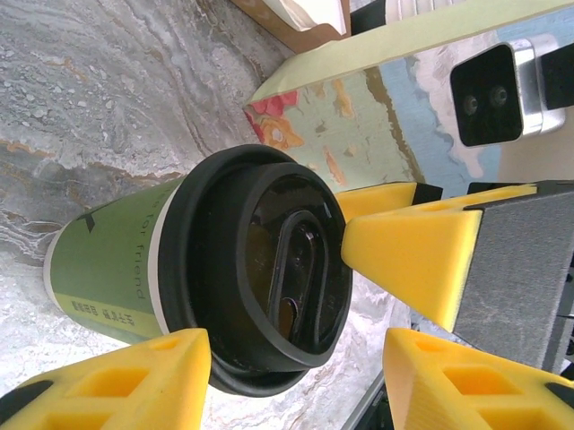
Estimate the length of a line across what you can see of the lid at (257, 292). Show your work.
Real size ~ 8.2 cm
Edges: (236, 148), (272, 393)
Size in the image = sqrt((272 - 236)**2 + (393 - 148)**2) = 248 px
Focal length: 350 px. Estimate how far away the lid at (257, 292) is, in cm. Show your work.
Distance from the camera = focal length * real size / size in the image = 350 * 8.2 / 248 = 11.6 cm
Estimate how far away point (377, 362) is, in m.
0.55
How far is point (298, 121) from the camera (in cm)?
28.9
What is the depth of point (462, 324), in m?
0.10
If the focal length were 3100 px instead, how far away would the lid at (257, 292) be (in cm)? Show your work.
Distance from the camera = focal length * real size / size in the image = 3100 * 8.2 / 248 = 102.5 cm
